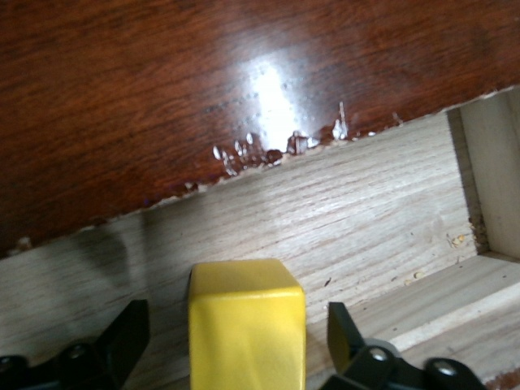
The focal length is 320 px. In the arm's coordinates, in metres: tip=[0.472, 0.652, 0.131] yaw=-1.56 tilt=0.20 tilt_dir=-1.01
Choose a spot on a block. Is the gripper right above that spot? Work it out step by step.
Block: pixel (245, 330)
Spot straight below the gripper: (241, 310)
Offset right in the picture ≈ -0.002 m
Offset up in the picture ≈ 0.005 m (as if seen from straight overhead; perspective puts the point's pixel below the landing spot)
Picture right, in the arm's axes = (cos(yaw), sin(yaw)) = (cos(-1.56), sin(-1.56)) = (0.011, -1.000)
Picture up, in the arm's axes = (-sin(yaw), cos(yaw)) = (1.000, 0.011)
Move = offset right · picture right + offset up · picture up = -0.002 · (0.011, -1.000) + 0.005 · (1.000, 0.011) = (0.005, 0.002) m
Goal = tip + move = (0.472, 0.652) + (0.005, 0.002) = (0.477, 0.654) m
Distance to move = √(0.005² + 0.002²) = 0.005 m
Lined up (within 0.02 m)? 0.005 < 0.02, so yes
